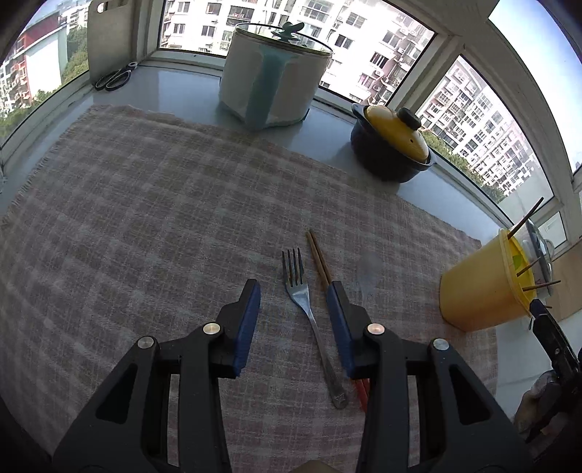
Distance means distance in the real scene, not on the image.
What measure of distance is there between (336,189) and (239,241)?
16.6 centimetres

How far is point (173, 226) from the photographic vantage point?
8.34 inches

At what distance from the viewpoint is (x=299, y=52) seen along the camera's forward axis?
0.231m

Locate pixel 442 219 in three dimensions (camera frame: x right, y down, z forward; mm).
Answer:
(322, -22, 404)

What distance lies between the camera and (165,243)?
200 millimetres

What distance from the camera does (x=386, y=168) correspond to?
355 millimetres

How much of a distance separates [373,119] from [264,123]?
7.16 inches

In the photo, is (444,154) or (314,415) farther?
(444,154)

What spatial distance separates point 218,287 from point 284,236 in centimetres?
9.4

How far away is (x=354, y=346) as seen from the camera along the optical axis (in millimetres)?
72

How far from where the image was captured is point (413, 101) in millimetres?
406

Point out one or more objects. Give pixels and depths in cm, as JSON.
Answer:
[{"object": "yellow tub", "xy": [480, 291], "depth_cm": 21.1}, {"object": "fork", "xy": [306, 309], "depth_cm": 21.5}]

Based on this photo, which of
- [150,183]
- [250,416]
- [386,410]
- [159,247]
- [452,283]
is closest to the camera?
[386,410]

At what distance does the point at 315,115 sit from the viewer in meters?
0.425

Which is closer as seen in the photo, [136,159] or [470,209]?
[136,159]

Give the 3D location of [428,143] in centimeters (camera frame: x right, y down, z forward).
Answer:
(39.2, -24.8, 52.3)

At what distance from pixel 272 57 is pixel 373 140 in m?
0.203

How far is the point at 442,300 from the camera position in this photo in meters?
0.278
